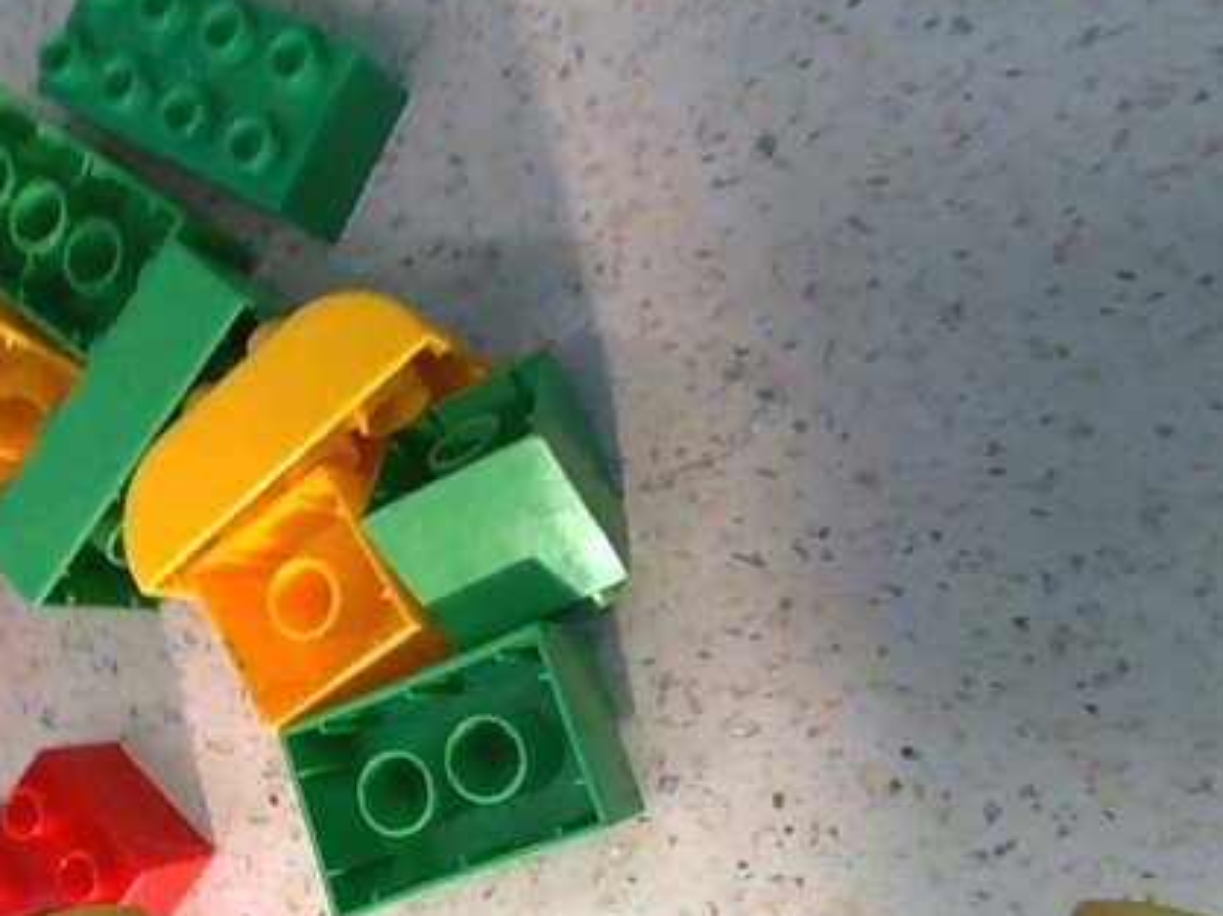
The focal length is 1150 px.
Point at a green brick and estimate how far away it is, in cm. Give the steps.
Pixel: (223, 86)
Edge pixels: (179, 163), (258, 6)
Size in the image = sqrt((258 - 179)^2 + (163 - 6)^2) = 176 px
Real size: about 3.1 cm
Distance from the camera = focal length * real size / size in the image = 1150 * 3.1 / 176 = 20.3 cm
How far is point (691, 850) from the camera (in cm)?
18.2
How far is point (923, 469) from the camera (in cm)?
17.6
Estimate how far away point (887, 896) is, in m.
0.172
